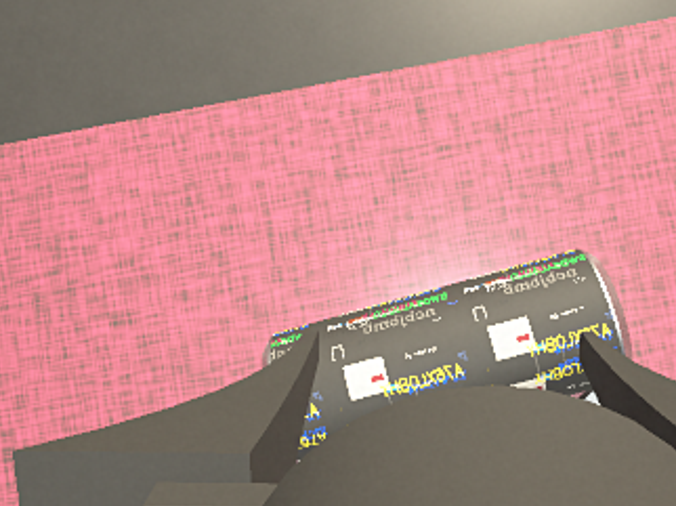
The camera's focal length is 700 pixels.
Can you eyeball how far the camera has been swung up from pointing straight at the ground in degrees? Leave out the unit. 8
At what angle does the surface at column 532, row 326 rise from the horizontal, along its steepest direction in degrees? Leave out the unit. 12
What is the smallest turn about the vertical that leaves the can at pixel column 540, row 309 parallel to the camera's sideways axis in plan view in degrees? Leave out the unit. 15
